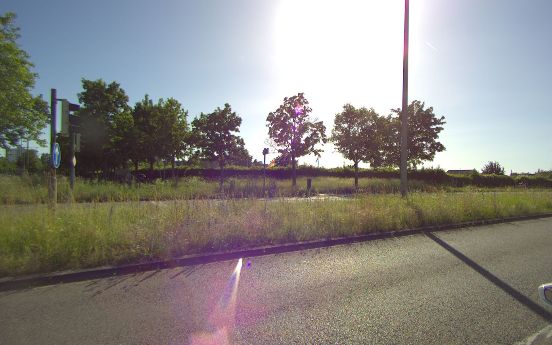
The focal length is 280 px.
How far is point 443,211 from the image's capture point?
29.8 feet

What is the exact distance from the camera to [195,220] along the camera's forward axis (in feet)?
19.9

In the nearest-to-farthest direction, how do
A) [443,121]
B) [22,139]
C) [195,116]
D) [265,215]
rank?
[265,215] → [22,139] → [195,116] → [443,121]

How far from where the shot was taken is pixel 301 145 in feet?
111

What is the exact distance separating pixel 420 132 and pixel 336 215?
1604 inches

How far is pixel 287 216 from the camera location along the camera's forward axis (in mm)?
6512

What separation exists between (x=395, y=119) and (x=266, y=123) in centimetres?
1858

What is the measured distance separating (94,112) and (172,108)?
9763 millimetres

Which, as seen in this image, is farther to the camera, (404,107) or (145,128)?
(145,128)

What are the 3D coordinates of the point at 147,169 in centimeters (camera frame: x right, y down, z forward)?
(-2242, -88, 4860)

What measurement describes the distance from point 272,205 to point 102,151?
2991 centimetres

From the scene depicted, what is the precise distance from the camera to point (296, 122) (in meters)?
33.8

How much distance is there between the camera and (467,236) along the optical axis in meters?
7.17

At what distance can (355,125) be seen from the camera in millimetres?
36908

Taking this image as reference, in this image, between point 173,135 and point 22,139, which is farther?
point 173,135

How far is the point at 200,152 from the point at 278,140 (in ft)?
31.6

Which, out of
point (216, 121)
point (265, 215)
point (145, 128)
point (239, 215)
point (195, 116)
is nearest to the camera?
point (239, 215)

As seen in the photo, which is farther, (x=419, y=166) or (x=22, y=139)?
(x=419, y=166)

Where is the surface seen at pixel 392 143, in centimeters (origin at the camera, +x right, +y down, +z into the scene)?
(1588, -412, 3932)

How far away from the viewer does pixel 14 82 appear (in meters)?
20.9

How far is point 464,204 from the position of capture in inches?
389

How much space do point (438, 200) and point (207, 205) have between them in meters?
7.85

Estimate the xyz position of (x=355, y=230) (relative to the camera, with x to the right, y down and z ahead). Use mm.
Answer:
(1903, 1313, 6933)
